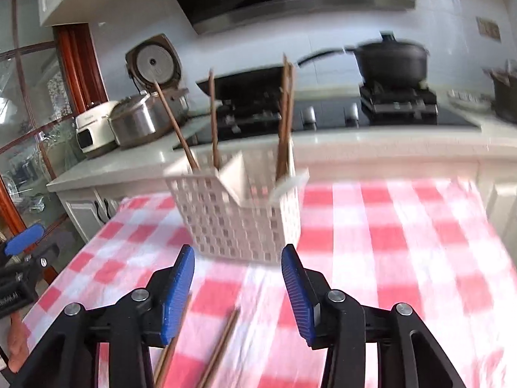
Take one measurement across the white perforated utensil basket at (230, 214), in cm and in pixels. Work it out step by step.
True span ≈ 14.7 cm
Opposite edges: (230, 153), (241, 260)
Span in pixels = √((241 - 230)² + (260 - 153)²) = 108 px
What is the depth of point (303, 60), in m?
0.645
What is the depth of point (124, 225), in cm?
50.1
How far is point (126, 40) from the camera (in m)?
0.955
